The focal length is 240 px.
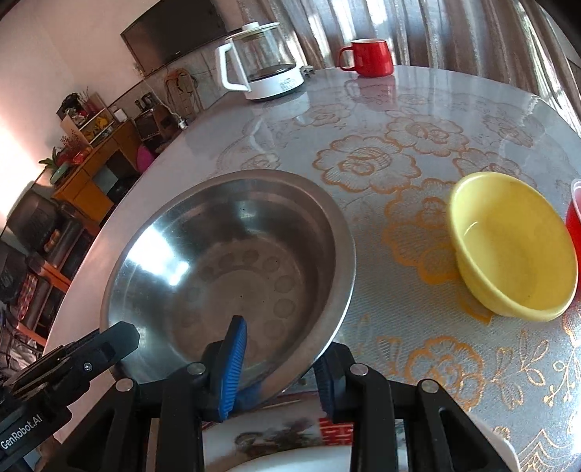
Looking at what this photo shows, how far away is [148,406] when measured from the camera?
0.178 feet

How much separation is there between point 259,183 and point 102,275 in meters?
0.268

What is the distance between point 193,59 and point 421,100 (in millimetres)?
2013

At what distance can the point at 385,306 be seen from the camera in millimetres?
146

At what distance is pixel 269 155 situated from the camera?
30.1 centimetres

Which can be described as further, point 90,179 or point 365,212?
point 90,179

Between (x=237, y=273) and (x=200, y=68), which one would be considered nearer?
(x=237, y=273)

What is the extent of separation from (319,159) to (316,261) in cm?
15.8

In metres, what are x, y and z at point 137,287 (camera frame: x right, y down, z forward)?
(-0.117, 0.037, 0.155)

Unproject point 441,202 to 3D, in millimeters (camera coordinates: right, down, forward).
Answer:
(135, -33, 185)

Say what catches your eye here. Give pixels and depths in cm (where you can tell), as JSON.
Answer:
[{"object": "white kettle", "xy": [260, 59], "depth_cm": 40.3}, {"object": "steel bowl", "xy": [227, 255], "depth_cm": 18.7}, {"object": "yellow bowl", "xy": [513, 244]}, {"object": "red mug", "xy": [370, 57]}, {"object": "bench", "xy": [420, 114], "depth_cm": 28.8}, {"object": "white plate", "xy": [282, 467]}]

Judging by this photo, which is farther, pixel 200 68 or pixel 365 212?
pixel 200 68

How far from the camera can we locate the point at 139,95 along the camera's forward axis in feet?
5.988

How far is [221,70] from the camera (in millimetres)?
383

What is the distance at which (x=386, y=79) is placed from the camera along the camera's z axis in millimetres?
406

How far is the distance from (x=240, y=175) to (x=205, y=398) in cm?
15.3

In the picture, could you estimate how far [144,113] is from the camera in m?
1.892

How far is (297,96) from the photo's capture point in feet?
1.415
